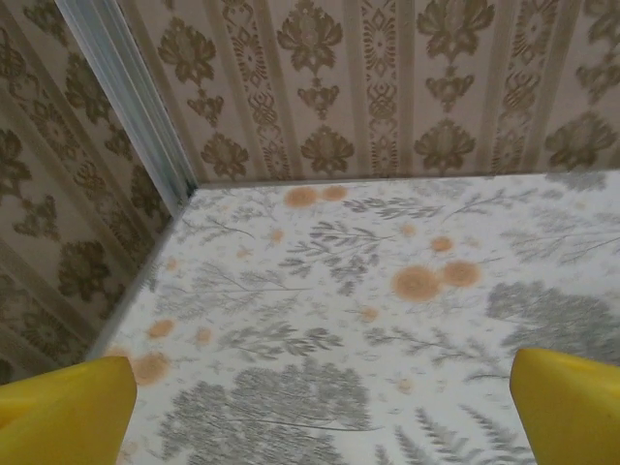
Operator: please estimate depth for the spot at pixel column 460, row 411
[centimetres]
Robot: 25.5 cm.
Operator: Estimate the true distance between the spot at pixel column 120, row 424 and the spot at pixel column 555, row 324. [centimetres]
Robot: 30.7 cm.
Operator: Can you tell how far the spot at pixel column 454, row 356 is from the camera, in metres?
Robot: 0.282 m.
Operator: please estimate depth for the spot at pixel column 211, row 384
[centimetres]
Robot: 29.8 cm.
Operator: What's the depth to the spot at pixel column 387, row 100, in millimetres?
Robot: 418 mm.
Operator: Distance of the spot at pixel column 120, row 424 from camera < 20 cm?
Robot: Yes.
